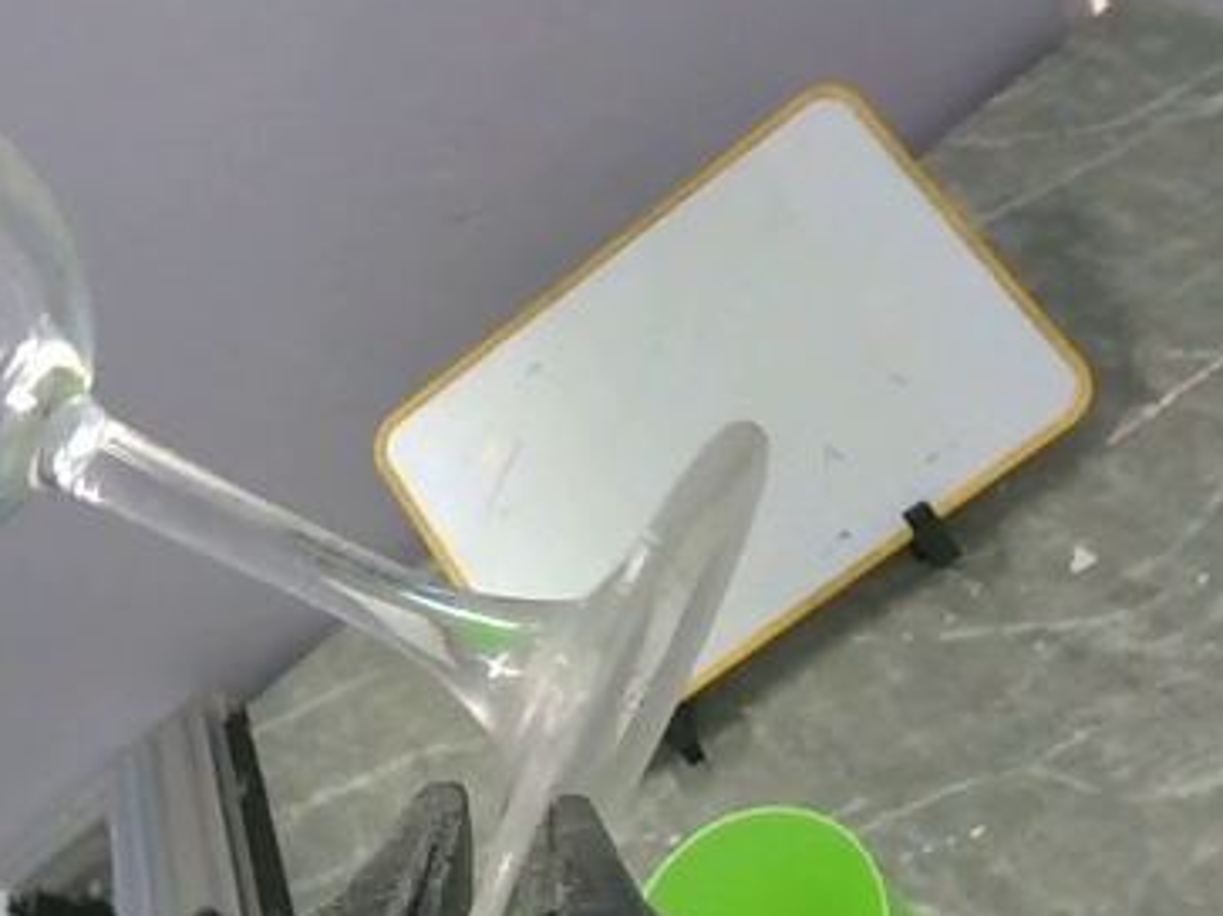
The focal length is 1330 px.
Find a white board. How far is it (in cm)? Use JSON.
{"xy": [810, 294], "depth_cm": 63.6}
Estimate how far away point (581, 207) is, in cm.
79.3
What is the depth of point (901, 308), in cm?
62.3
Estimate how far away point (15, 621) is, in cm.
83.9
